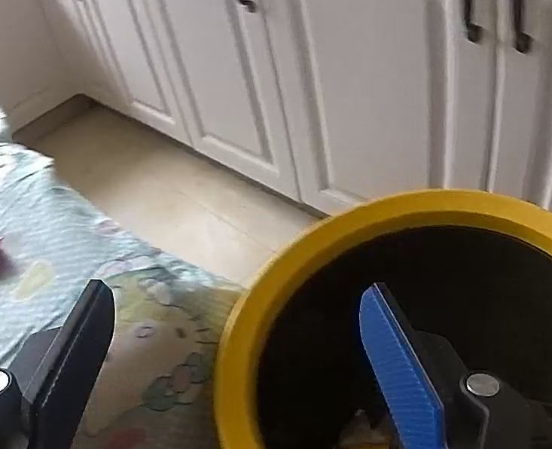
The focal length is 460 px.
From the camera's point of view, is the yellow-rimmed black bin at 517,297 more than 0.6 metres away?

no

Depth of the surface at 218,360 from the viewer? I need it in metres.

0.271 metres

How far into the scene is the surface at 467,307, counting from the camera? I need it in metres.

0.370 metres

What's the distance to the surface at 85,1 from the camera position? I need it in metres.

1.156 metres

